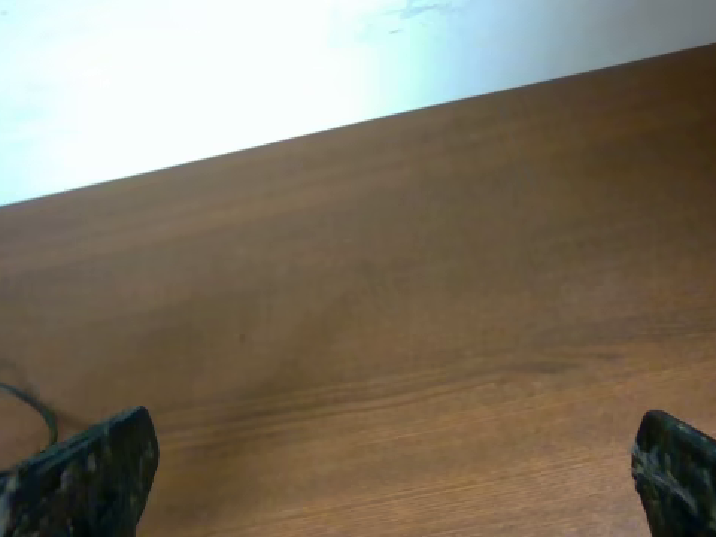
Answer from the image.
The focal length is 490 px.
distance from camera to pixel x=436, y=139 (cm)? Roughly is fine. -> 62 cm
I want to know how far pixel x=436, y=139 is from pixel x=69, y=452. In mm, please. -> 594 mm
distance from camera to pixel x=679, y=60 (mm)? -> 621 mm
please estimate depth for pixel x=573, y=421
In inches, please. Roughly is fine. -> 14 in
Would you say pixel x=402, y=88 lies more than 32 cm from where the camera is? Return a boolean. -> true
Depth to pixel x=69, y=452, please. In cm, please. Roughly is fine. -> 8 cm
